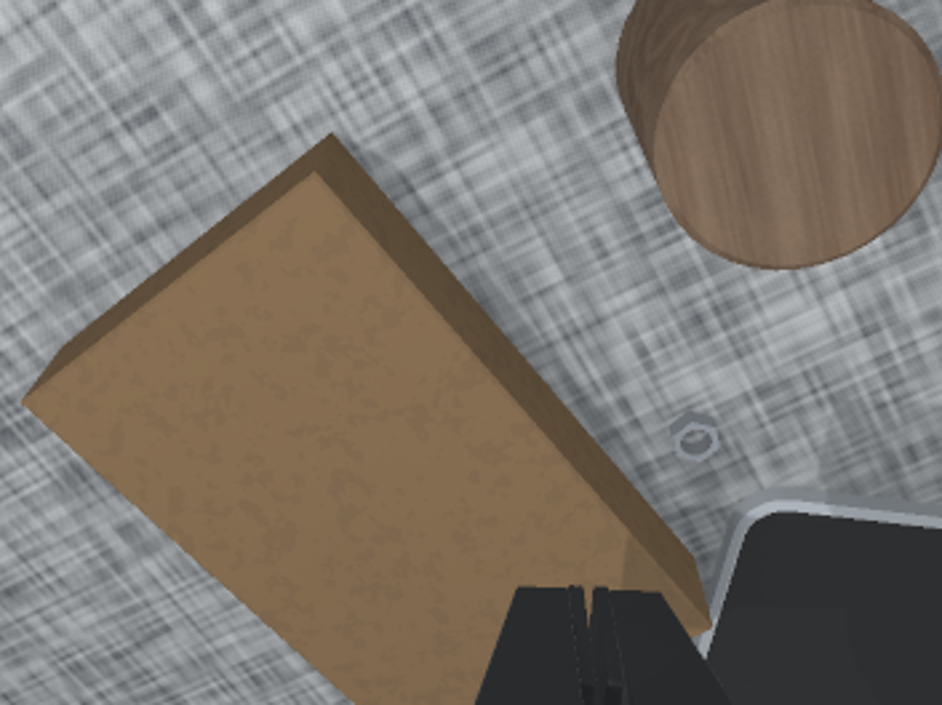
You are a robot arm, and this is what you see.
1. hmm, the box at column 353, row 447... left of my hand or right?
left
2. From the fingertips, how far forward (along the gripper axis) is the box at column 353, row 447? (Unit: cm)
8.5
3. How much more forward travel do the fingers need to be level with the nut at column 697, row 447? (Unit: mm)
108
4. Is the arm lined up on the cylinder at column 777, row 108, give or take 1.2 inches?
no
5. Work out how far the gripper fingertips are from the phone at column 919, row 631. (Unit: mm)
168
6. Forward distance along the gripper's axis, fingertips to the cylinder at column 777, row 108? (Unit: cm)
5.7
